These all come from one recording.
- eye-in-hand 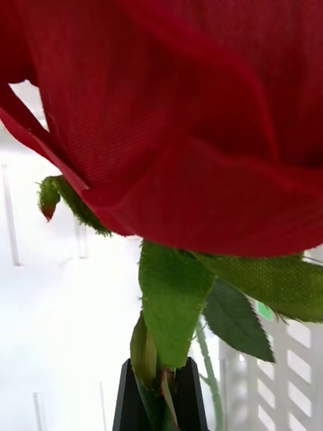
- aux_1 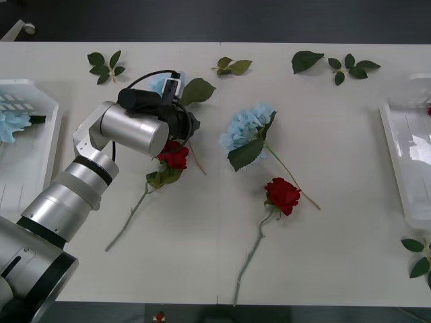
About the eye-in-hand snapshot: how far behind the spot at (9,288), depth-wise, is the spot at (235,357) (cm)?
4.3 centimeters
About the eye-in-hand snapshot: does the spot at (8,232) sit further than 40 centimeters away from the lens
no
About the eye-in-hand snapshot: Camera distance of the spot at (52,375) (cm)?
24.3 centimeters
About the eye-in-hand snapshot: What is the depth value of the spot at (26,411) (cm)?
24.1 centimeters
